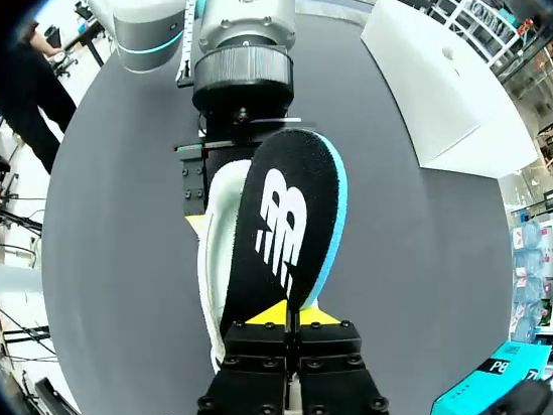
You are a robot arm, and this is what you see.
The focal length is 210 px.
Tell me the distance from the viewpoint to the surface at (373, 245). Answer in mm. 234mm or so.
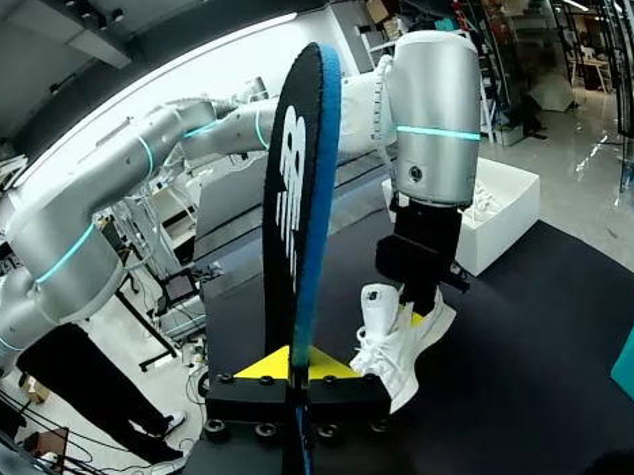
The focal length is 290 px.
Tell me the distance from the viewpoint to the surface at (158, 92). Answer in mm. 3611mm or so.
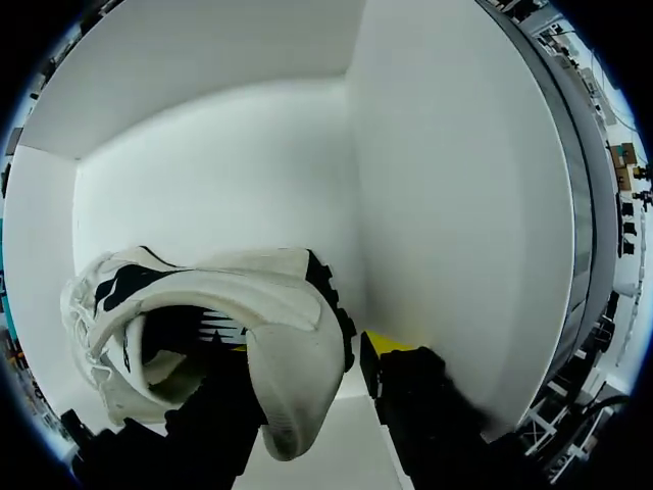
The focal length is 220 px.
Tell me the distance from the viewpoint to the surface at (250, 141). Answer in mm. 147mm or so.
